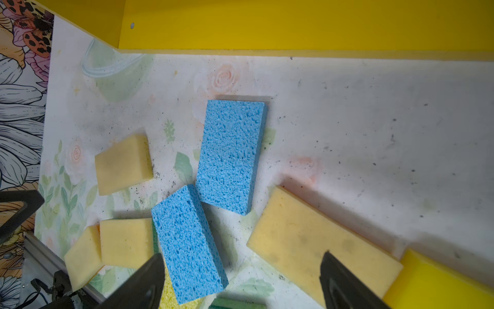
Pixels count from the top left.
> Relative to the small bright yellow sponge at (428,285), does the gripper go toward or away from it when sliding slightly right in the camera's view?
toward
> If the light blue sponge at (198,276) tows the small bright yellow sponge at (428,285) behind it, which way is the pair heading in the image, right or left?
left
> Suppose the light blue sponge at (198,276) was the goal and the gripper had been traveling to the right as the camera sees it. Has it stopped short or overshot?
overshot
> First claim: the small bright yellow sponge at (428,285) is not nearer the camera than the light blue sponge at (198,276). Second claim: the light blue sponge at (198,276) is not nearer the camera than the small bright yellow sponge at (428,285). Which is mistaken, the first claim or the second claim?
the first claim
